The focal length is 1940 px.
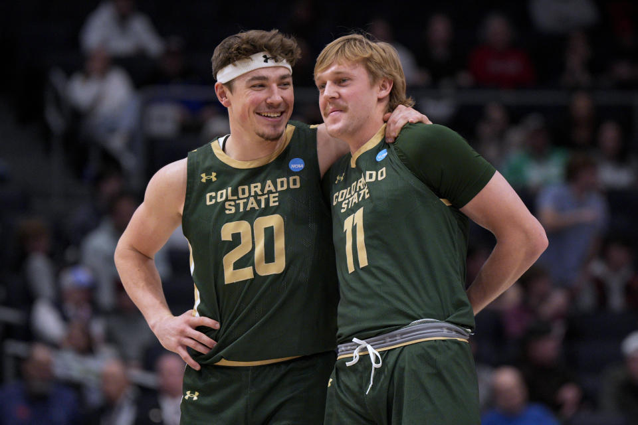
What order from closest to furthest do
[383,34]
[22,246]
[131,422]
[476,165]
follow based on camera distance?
[476,165]
[131,422]
[22,246]
[383,34]

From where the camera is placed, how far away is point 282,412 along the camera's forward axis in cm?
885

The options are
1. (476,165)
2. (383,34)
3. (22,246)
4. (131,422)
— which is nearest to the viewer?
(476,165)

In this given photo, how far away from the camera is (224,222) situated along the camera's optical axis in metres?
9.08

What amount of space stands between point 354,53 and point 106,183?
12.4 metres

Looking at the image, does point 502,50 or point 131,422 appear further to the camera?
point 502,50

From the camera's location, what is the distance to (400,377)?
25.2ft

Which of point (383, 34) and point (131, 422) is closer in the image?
point (131, 422)

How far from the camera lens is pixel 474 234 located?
21.0 metres

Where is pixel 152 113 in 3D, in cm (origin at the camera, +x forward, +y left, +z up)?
(2200, 189, 113)

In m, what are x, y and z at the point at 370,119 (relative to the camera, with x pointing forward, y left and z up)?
(8.51, -0.23, 0.41)

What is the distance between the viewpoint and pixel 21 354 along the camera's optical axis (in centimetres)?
1869

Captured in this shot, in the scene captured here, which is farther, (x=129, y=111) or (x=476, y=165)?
(x=129, y=111)

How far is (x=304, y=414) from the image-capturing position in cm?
883

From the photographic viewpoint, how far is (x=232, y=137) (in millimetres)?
9423

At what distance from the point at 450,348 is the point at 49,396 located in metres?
9.99

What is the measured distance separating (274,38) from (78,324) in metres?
9.36

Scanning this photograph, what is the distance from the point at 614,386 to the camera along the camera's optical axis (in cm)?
1706

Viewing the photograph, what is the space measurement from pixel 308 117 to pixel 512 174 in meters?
2.50

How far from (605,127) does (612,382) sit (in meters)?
5.27

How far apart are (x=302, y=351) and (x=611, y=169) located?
13.9 meters

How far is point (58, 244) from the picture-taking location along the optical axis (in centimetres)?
2182

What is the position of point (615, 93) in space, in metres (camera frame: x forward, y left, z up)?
(22.77, -3.49, 1.40)
